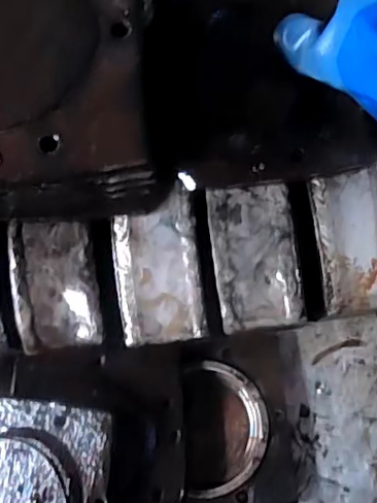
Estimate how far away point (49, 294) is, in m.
0.42
